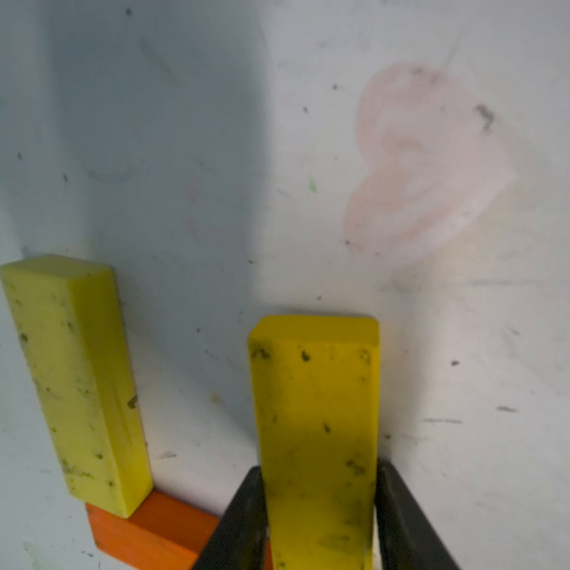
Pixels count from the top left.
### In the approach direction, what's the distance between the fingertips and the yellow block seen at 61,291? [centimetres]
approximately 1.6 cm

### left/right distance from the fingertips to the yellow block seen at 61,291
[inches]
left by 2.8 in

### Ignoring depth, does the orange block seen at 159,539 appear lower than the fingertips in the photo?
yes

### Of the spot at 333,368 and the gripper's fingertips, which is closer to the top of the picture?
the spot at 333,368

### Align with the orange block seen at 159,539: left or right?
left

